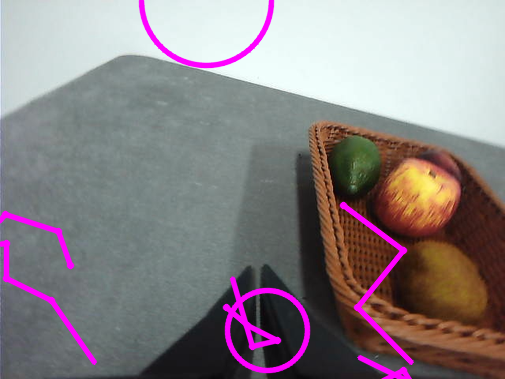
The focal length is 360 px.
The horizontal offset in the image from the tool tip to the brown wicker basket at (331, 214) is 0.06 meters right.
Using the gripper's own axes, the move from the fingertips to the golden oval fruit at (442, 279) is 0.13 meters right, 0.07 meters down and 0.11 meters forward.
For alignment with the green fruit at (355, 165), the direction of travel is right.
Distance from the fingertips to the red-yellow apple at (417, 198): 0.24 meters.
